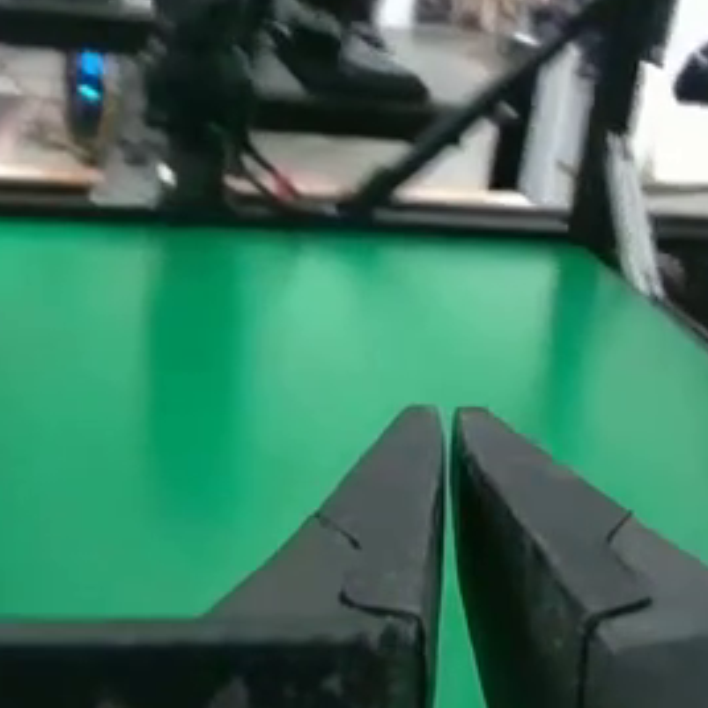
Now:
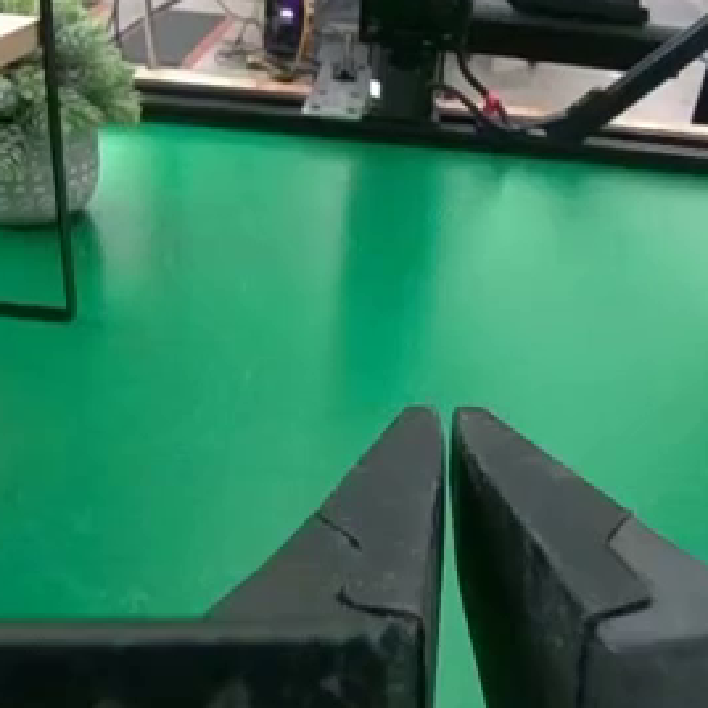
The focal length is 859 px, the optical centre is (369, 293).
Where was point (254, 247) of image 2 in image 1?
[45, 345]
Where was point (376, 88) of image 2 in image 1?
[167, 173]
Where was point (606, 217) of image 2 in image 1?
[400, 288]
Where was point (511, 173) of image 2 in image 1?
[307, 251]
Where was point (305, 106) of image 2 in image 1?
[93, 195]
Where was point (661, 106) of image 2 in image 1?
[447, 178]
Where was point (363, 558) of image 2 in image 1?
on the gripper
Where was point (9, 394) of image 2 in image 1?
out of view
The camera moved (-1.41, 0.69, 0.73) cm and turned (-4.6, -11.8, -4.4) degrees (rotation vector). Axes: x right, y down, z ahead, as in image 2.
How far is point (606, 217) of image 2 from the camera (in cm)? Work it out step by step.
Same point in image 1: (400, 288)
Lens distortion: small
Corrected for the turn = (400, 288) rotated by (4.6, 11.8, 4.4) degrees = (584, 227)
Shift in x = 584 - 606 = -22 px
Pixels from centre = 584 - 369 = 215 px
Depth = (focal length * move right - pixels from centre * move ahead) / shift = (859 * (-1.41) - 215 * 0.73) / (-22) = (-1211.19 - 156.95) / (-22) = -1368.14 / (-22) = 62.2 cm
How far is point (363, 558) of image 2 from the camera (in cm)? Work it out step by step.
Same point in image 1: it moves with the camera, so can't triangulate
Depth by eye ≈ 6.6 cm
